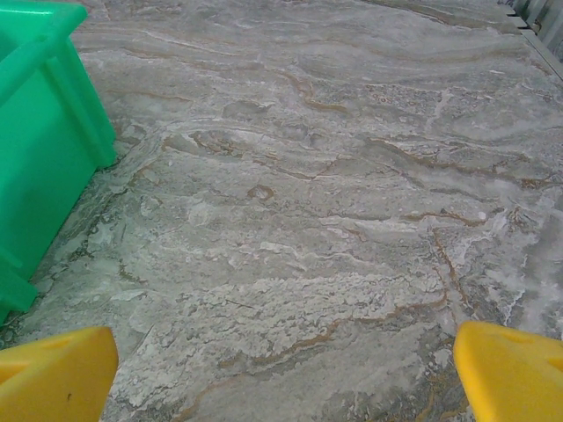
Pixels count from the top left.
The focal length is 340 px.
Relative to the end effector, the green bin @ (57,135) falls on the left.
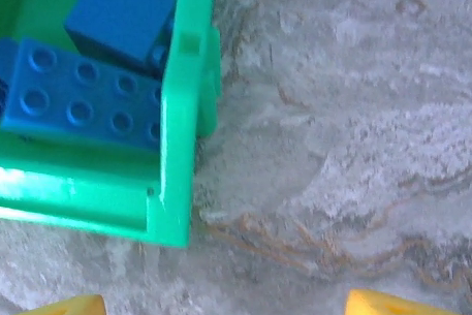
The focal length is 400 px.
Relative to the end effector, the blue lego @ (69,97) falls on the left.
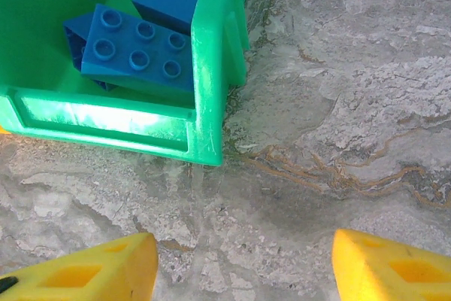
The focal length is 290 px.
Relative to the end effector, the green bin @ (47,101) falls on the left.
